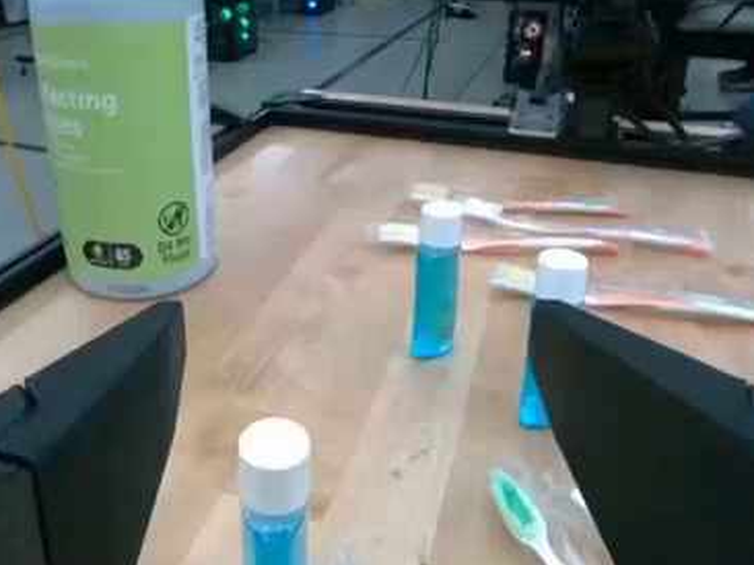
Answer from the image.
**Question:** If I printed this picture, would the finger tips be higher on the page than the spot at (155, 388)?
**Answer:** yes

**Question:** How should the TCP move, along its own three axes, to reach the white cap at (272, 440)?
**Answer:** left by 0.7 inches; down by 3.3 inches; forward by 2.9 inches

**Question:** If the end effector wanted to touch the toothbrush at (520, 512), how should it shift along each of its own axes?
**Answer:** right by 3.3 inches; down by 6.3 inches; forward by 4.7 inches

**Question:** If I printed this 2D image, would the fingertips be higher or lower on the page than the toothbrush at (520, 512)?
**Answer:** higher

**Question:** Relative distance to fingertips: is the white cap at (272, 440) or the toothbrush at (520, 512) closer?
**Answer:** the white cap

